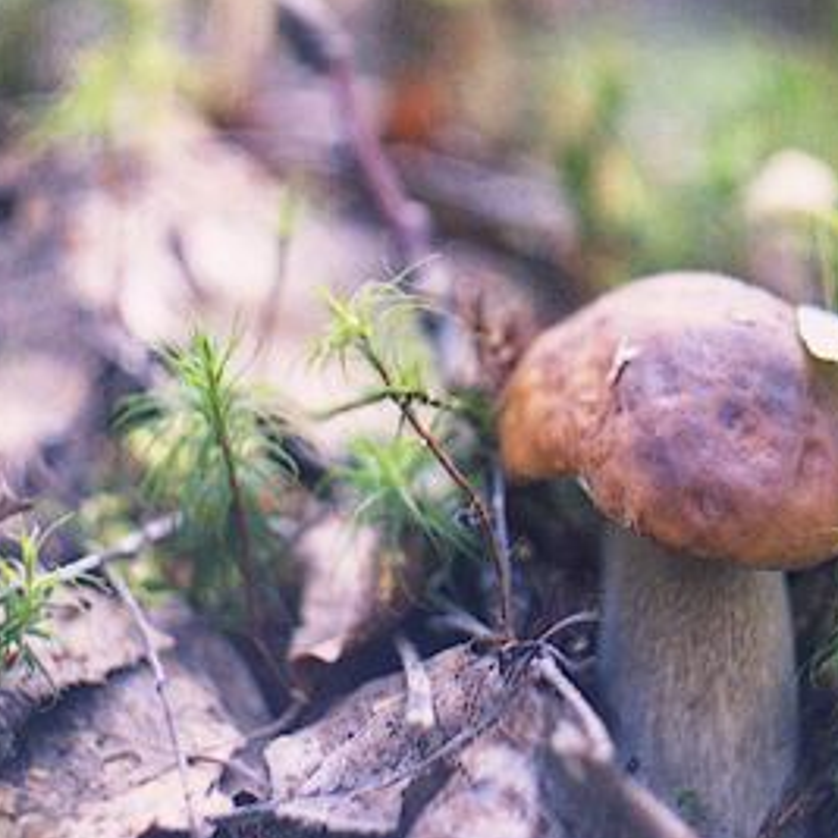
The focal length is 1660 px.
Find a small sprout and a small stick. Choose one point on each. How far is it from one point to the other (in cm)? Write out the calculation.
Small sprout: at (415, 403), depth ≈ 21.5 cm
Small stick: at (171, 735), depth ≈ 19.5 cm
Difference in the image plane ≈ 4.8 cm
Depth difference = 21.5 - 19.5 = 2.0 cm
Straight-line distance = sqrt(difference in the image plane^2 + depth difference^2) = sqrt(4.8^2 + 2.0^2) = 5.2 cm
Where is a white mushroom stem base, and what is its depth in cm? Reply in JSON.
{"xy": [701, 682], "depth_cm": 20.2}
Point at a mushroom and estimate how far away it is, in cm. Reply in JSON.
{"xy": [701, 519], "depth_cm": 18.8}
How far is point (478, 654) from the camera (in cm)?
20.1
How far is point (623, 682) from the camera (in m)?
0.204
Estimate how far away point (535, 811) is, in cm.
18.4
